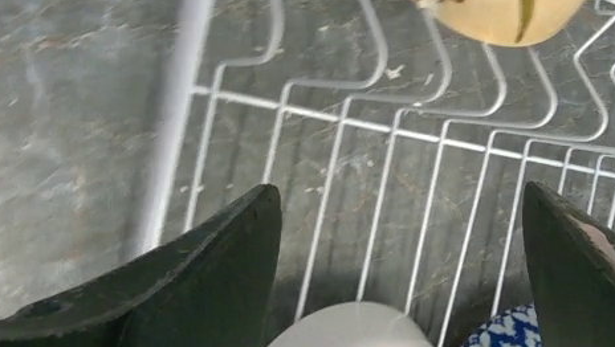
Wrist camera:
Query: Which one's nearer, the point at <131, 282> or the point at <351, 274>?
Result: the point at <131, 282>
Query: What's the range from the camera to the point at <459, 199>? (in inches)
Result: 13.3 in
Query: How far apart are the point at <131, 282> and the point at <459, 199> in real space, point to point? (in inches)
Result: 10.6 in
